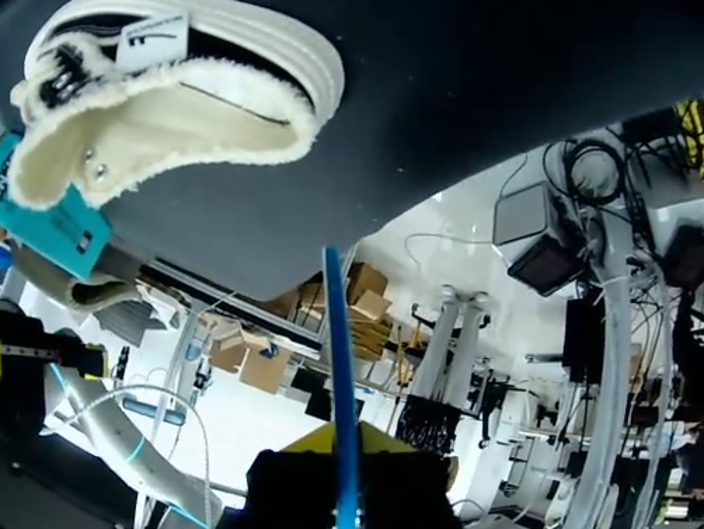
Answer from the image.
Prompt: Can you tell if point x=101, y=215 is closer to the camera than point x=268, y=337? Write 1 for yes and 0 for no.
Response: 1

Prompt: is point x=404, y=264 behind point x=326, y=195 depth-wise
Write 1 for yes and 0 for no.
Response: 1

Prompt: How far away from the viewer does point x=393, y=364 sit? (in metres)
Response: 3.45

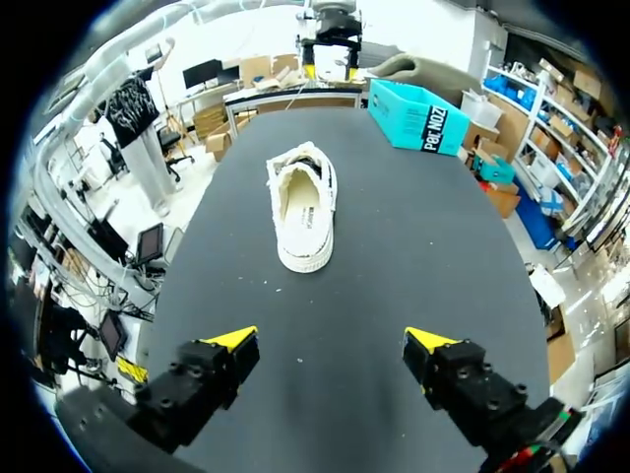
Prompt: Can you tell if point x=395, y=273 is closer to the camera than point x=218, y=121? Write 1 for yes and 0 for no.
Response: 1

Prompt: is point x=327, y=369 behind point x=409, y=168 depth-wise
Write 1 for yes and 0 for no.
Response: 0

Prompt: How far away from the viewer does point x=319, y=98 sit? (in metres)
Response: 1.16

